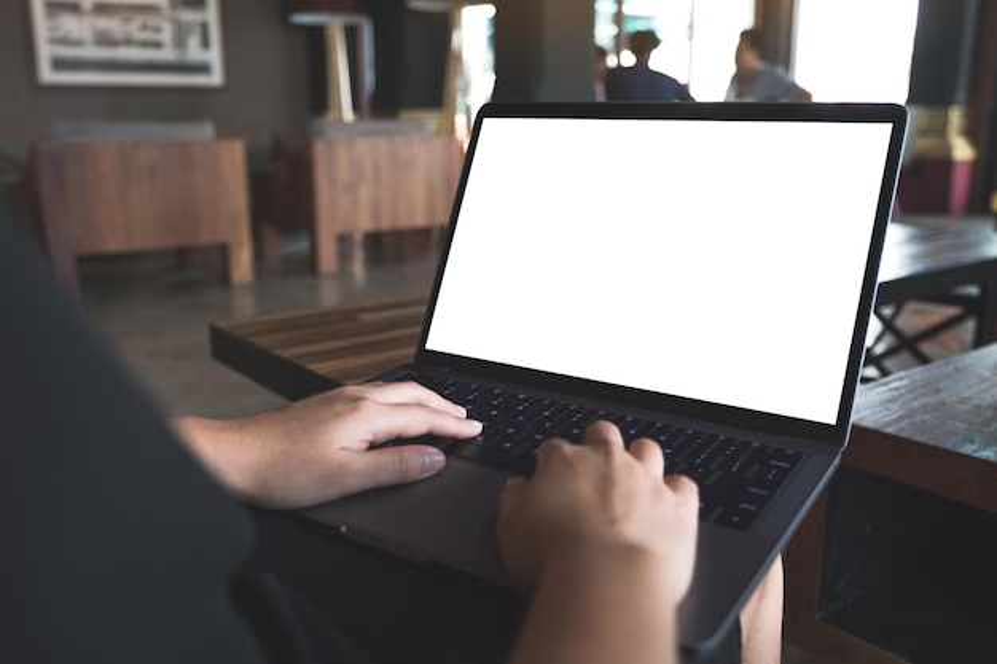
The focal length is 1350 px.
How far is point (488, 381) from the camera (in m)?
0.86
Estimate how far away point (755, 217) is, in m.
0.79
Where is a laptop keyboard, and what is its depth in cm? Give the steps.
Position in the image: (682, 446)
Endpoints: (405, 376), (784, 481)
Span in the image = √((784 - 405)² + (481 - 376)²) = 393 px
Real span ≈ 21.4 cm
Depth = focal length · real span / span in the image = 1350 · 21.4 / 393 = 73.5 cm
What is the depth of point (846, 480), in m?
1.04
